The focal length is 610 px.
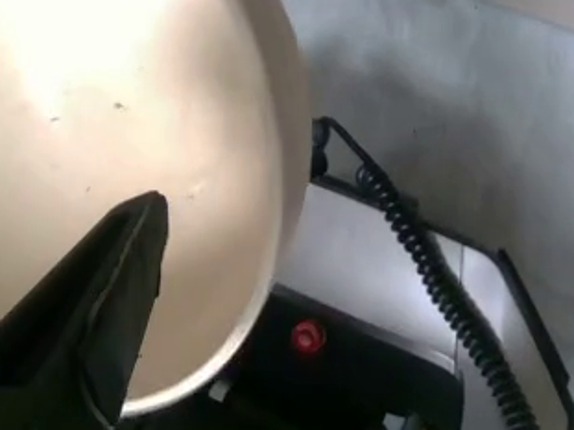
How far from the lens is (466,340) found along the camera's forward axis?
1.459 feet

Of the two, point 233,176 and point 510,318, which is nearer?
point 233,176

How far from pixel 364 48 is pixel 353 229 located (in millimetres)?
302

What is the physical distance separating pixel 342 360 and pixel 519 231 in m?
0.28

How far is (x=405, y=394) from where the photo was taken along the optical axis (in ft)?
1.61

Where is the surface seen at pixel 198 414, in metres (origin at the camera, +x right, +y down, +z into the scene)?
(-0.079, 0.182, 0.560)

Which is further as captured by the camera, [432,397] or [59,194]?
[432,397]

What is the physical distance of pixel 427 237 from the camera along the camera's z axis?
0.46 meters

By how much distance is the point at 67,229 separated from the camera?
188 mm

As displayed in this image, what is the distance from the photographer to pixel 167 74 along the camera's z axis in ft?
0.57

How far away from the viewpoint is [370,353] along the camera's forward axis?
0.49 m

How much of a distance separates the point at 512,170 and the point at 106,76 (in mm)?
567

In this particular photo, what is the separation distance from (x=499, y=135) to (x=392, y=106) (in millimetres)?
127

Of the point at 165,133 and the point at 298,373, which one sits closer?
the point at 165,133

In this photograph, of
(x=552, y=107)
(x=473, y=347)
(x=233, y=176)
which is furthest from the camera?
(x=552, y=107)

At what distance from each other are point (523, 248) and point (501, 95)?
0.17 meters

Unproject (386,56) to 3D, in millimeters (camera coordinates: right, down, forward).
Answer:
(117, -185, 695)

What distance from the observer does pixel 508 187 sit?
0.66m

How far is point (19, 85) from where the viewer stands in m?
0.18

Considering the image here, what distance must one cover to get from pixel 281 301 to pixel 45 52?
360 millimetres

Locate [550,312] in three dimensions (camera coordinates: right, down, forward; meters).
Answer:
(0.297, 0.110, 0.647)

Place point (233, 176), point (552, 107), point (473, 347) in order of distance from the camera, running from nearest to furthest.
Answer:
1. point (233, 176)
2. point (473, 347)
3. point (552, 107)

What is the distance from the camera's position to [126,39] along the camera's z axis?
172mm
